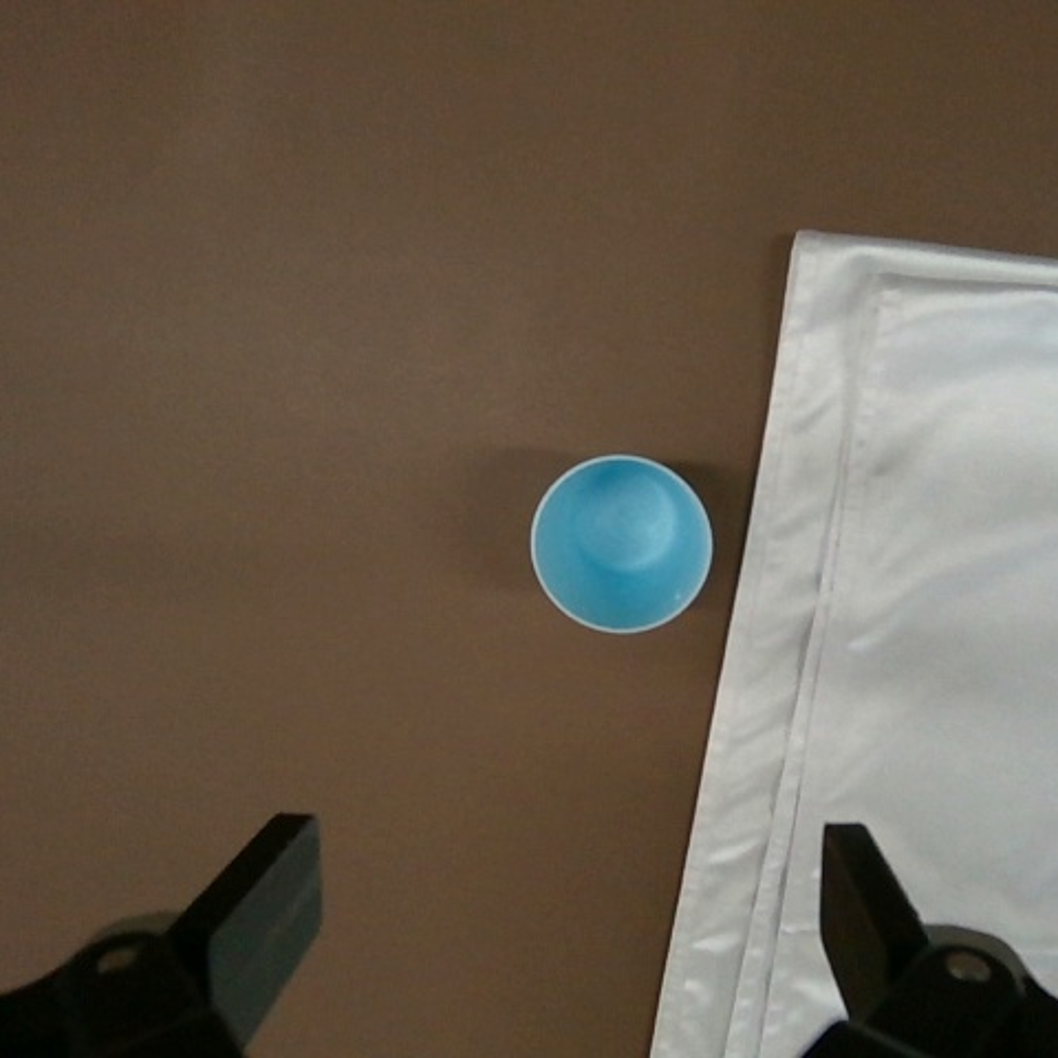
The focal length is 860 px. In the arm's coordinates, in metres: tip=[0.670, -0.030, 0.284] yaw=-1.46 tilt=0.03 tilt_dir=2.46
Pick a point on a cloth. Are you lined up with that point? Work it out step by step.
Cloth: pixel (1028, 633)
Where the gripper would land: (616, 621)
Gap right in the picture ~ 0.213 m
Gap up in the picture ~ -0.023 m
Picture right, in the arm's axes = (cos(yaw), sin(yaw)) = (cos(-1.46), sin(-1.46)) = (0.111, -0.994)
Picture up, in the arm's axes = (-sin(yaw), cos(yaw)) = (0.994, 0.111)
Move = gap right * picture right + gap up * picture up = 0.213 * (0.111, -0.994) + (-0.023) * (0.994, 0.111) = (0.001, -0.214) m
Goal = tip + move = (0.670, -0.030) + (0.001, -0.214) = (0.671, -0.244) m
Length of the move = sqrt(0.001**2 + (-0.214)**2) = 0.214 m
Lined up (within 0.02 m)? 0.214 >= 0.02, so no
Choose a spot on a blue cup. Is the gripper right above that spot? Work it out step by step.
Blue cup: pixel (622, 534)
Where the gripper would land: (616, 621)
Gap right in the picture ~ 0.002 m
Gap up in the picture ~ 0.033 m
Picture right, in the arm's axes = (cos(yaw), sin(yaw)) = (cos(-1.46), sin(-1.46)) = (0.111, -0.994)
Picture up, in the arm's axes = (-sin(yaw), cos(yaw)) = (0.994, 0.111)
Move = gap right * picture right + gap up * picture up = 0.002 * (0.111, -0.994) + 0.033 * (0.994, 0.111) = (0.033, 0.002) m
Goal = tip + move = (0.670, -0.030) + (0.033, 0.002) = (0.703, -0.028) m
Length of the move = sqrt(0.033**2 + 0.002**2) = 0.033 m
Lined up (within 0.02 m)? 0.033 >= 0.02, so no
